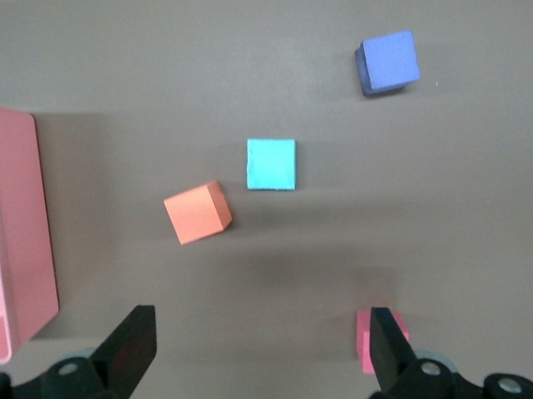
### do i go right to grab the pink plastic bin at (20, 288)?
nope

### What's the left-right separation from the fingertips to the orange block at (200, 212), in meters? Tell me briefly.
Maybe 0.099 metres to the left.

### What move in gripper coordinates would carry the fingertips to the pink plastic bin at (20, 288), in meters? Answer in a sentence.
Move 0.330 metres to the left, 0.104 metres down and 0.286 metres forward.

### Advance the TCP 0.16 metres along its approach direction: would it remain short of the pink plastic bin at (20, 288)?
yep

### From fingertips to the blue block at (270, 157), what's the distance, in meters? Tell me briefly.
0.296 metres in a straight line.

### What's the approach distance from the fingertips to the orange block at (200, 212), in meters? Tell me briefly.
0.291 metres ahead.

